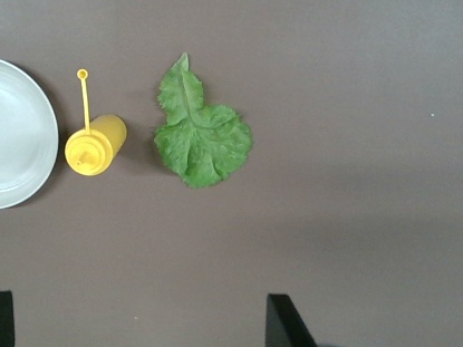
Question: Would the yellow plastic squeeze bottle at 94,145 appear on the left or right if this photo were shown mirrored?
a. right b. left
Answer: a

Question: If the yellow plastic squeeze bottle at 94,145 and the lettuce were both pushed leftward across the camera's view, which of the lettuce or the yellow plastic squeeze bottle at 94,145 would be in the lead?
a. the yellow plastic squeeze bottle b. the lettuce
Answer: a

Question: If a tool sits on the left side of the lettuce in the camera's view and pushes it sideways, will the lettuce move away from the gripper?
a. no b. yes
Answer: b

